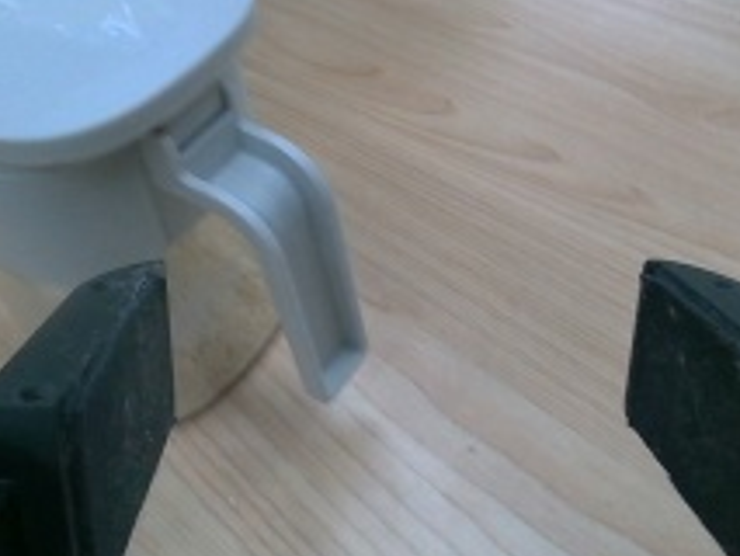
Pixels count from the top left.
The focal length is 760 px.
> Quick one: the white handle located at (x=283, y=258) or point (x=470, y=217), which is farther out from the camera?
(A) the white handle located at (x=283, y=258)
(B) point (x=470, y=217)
(B) point (x=470, y=217)
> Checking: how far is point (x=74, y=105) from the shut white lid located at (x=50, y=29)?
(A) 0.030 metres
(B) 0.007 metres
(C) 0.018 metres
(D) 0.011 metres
(A) 0.030 metres
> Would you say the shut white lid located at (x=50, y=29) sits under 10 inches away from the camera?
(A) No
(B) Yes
(B) Yes
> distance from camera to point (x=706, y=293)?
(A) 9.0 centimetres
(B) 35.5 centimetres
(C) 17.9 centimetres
(A) 9.0 centimetres
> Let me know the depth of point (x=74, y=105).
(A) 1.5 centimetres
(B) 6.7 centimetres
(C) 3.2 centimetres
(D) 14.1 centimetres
(D) 14.1 centimetres
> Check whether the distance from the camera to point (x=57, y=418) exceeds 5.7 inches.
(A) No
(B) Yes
(A) No
